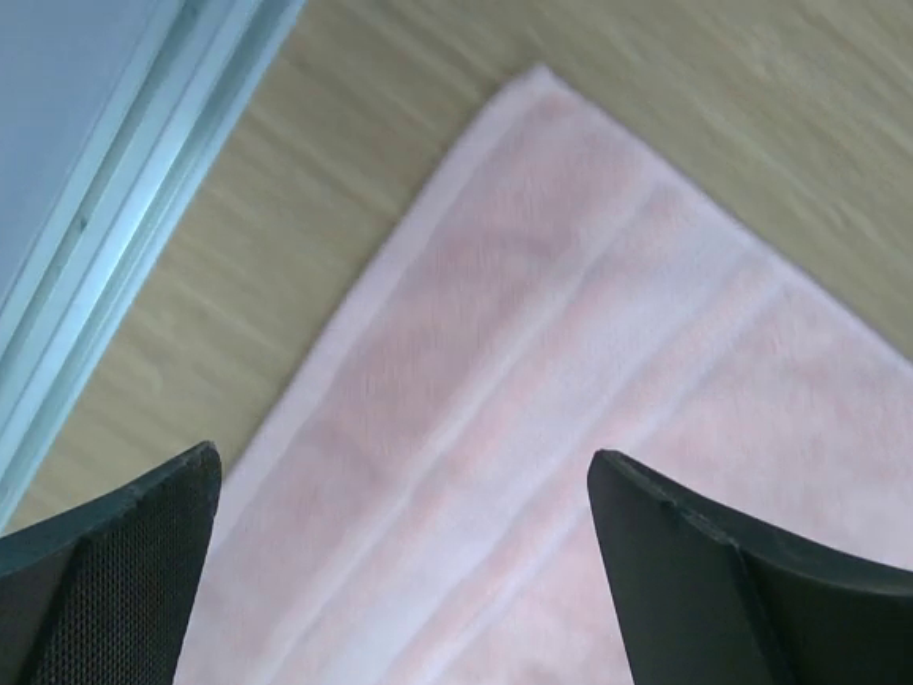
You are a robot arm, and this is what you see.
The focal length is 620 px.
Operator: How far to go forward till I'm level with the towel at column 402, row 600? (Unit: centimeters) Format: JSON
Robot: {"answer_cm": 2.8}
